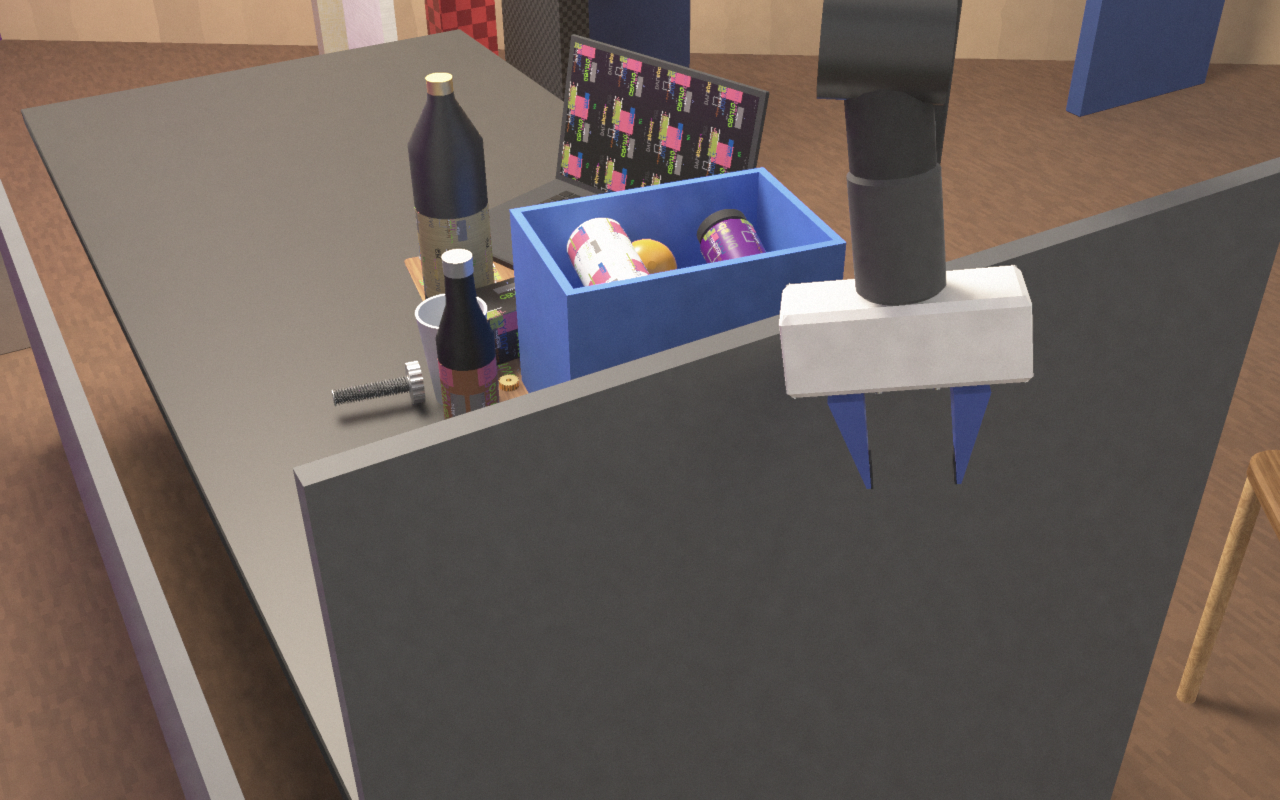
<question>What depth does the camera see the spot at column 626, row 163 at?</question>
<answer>approx. 1.85 m</answer>
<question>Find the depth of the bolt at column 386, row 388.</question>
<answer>approx. 1.45 m</answer>
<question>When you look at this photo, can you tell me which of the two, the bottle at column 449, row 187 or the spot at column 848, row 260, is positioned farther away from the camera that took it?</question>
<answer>the spot at column 848, row 260</answer>
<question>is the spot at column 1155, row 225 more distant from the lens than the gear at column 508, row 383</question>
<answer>no</answer>
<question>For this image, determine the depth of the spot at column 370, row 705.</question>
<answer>approx. 0.82 m</answer>
